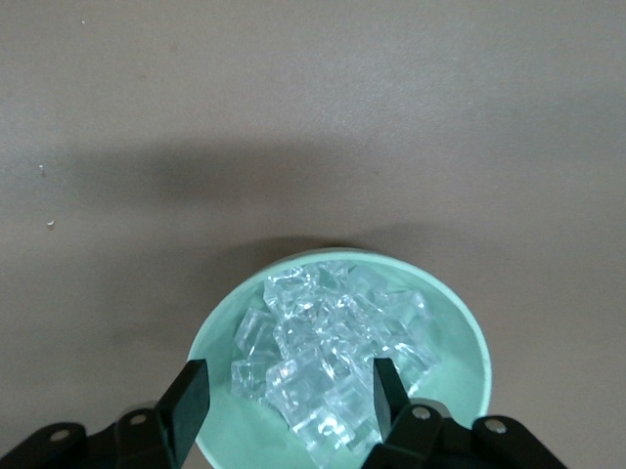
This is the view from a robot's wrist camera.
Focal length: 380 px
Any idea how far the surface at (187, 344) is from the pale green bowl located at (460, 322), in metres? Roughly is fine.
Around 0.15 m
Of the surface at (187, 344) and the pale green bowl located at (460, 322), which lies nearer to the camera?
The pale green bowl located at (460, 322)
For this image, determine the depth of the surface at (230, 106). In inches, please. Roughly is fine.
Around 7 in
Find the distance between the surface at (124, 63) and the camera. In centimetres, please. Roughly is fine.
Around 18 cm
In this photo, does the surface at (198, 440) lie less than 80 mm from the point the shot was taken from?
No
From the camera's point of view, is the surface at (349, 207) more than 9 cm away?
Yes
